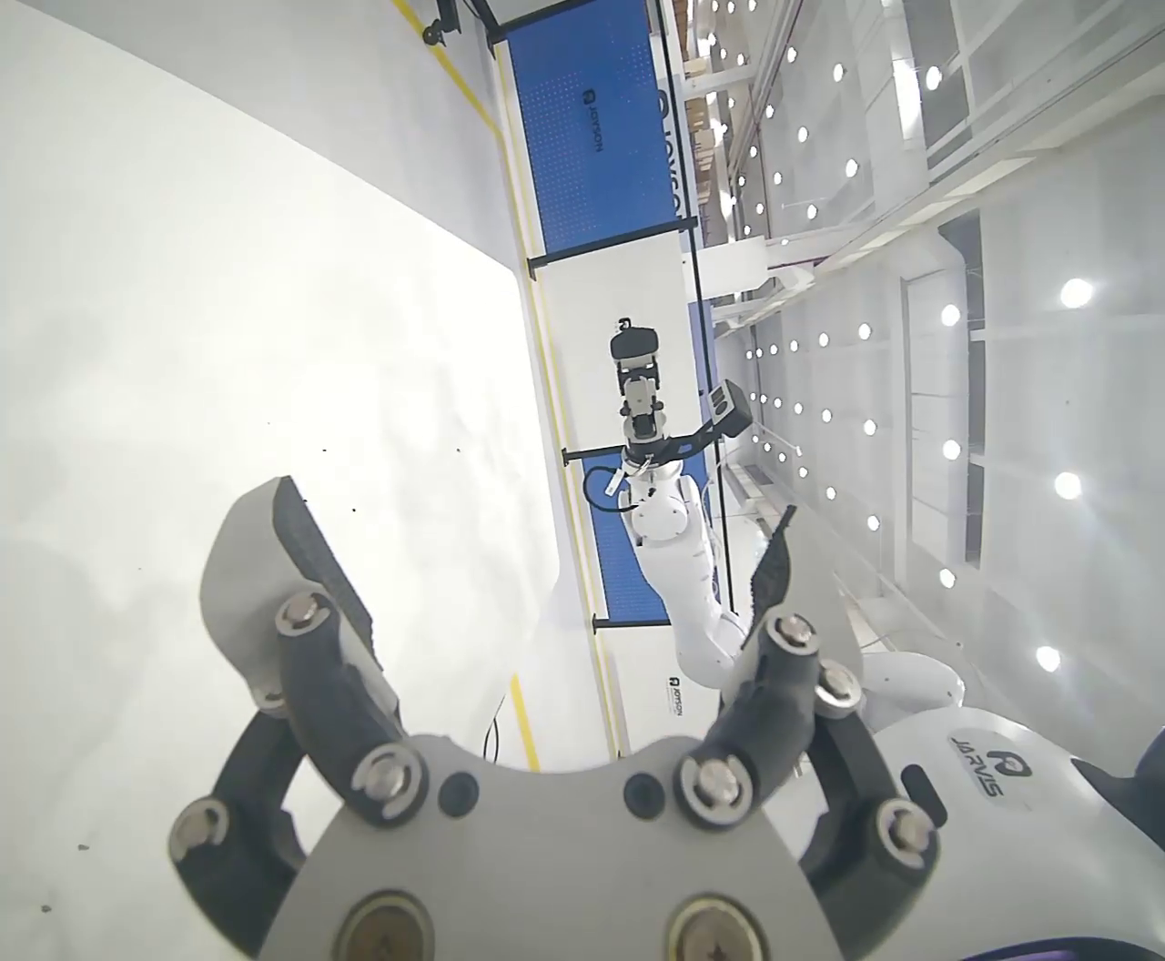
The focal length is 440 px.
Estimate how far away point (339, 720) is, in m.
0.07
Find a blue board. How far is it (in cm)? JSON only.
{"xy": [584, 75], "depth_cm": 269.7}
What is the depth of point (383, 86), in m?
1.50
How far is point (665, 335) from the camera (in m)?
2.92
